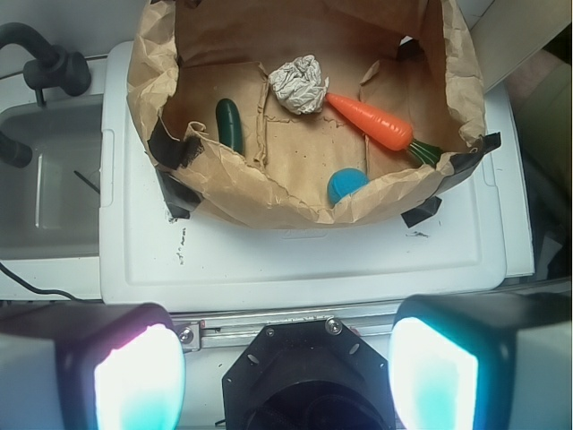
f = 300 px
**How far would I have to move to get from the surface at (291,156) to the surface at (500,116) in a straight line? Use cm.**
23.4

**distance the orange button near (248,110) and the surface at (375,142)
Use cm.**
Not in frame

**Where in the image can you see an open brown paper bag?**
(206,176)

